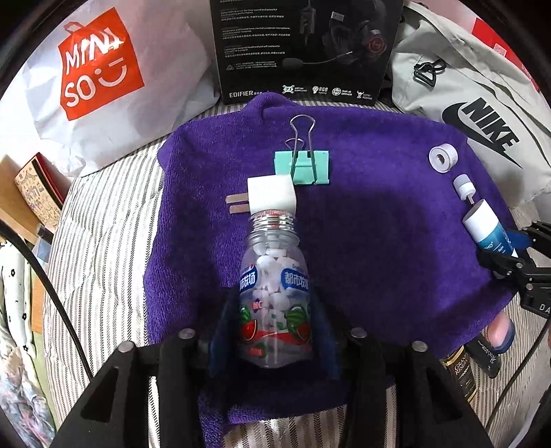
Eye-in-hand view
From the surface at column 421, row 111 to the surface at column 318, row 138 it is 7 in.
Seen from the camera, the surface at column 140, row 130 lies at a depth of 6 in.
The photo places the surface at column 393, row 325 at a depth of 5 in.
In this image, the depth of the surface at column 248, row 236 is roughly 5 in.
